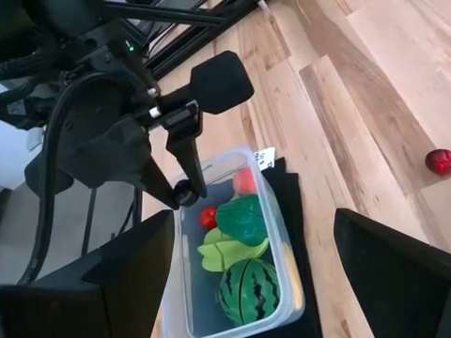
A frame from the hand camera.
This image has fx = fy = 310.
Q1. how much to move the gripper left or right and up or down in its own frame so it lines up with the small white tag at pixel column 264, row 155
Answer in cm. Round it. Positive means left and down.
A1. [-3, 7]

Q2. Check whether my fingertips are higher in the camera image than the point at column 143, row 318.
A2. yes

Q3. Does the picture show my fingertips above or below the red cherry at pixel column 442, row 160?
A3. below

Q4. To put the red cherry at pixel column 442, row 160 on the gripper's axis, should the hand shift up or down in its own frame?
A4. down

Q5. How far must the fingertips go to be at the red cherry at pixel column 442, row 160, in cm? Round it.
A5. 23

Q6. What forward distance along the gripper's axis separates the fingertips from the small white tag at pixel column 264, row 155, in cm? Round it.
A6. 28

